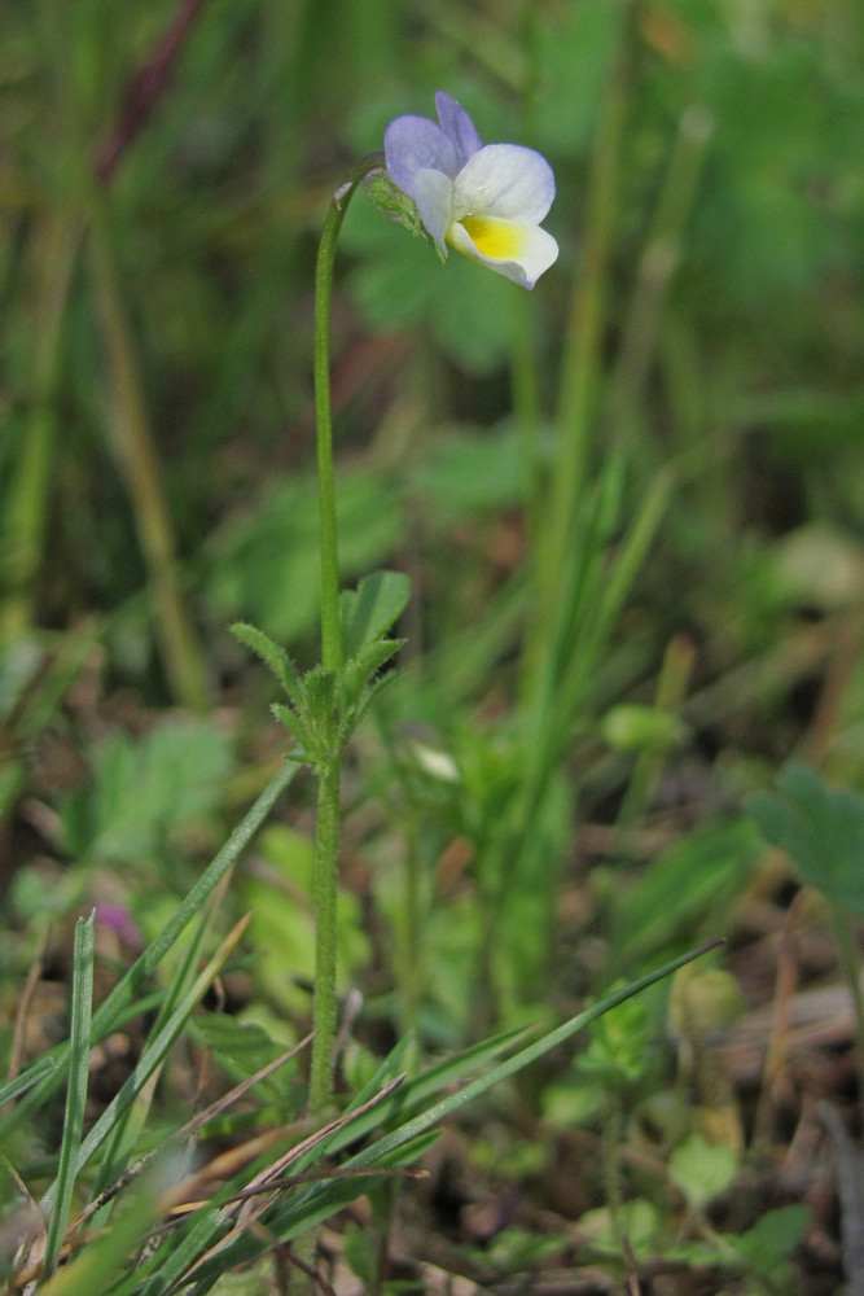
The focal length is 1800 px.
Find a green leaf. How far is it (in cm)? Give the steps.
Pixel: (145, 789)
Edge pixels: (68, 846), (224, 734)
Apparent size = sqrt((224 - 68)^2 + (846 - 734)^2) = 192 px
Actual size: about 2.2 cm
Distance = focal length * actual size / apparent size = 1800 * 2.2 / 192 = 20.6 cm
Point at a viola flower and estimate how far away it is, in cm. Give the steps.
Pixel: (474, 191)
Edge pixels: (397, 118), (552, 263)
Apparent size = sqrt((552 - 397)^2 + (263 - 118)^2) = 212 px
Actual size: about 1.7 cm
Distance = focal length * actual size / apparent size = 1800 * 1.7 / 212 = 14.4 cm
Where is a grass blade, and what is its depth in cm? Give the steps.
Pixel: (74, 1087)
Edge pixels: (51, 1272), (92, 914)
Apparent size = sqrt((92 - 51)^2 + (1272 - 914)^2) = 360 px
Actual size: about 2.9 cm
Distance = focal length * actual size / apparent size = 1800 * 2.9 / 360 = 14.5 cm
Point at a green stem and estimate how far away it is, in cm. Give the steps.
Pixel: (329, 646)
Edge pixels: (323, 1106), (362, 160)
Apparent size = sqrt((362 - 323)^2 + (1106 - 160)^2) = 947 px
Actual size: about 7.8 cm
Distance = focal length * actual size / apparent size = 1800 * 7.8 / 947 = 14.8 cm
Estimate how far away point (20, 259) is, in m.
0.28
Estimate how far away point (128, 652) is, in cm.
24.6
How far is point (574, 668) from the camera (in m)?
0.19
